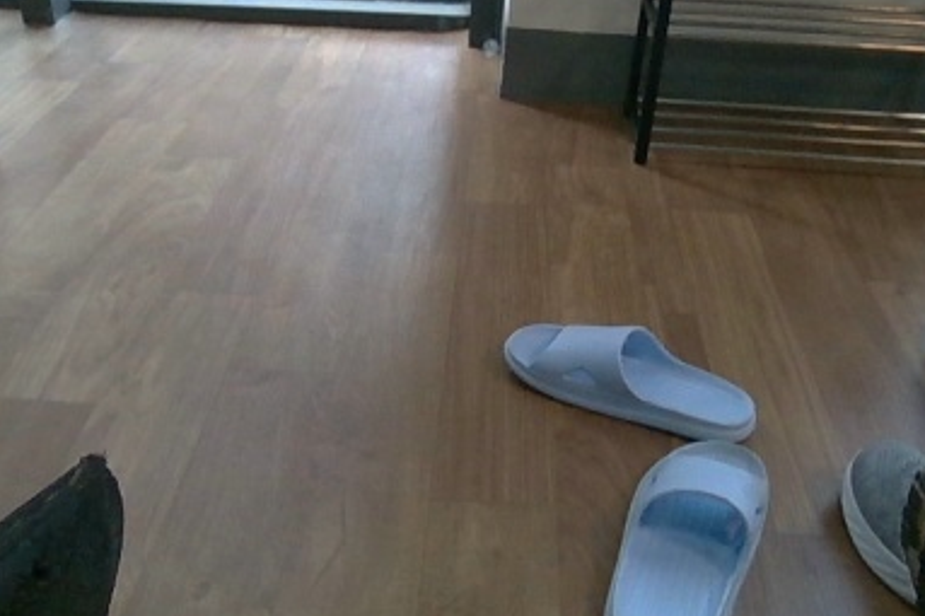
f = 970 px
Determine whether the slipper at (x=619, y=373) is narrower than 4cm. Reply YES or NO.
NO

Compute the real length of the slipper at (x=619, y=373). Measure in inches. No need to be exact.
The span of the slipper at (x=619, y=373) along its longest direction is 9in.

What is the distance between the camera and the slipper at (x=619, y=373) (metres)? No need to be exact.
Looking through the camera, the slipper at (x=619, y=373) is about 0.84m away.

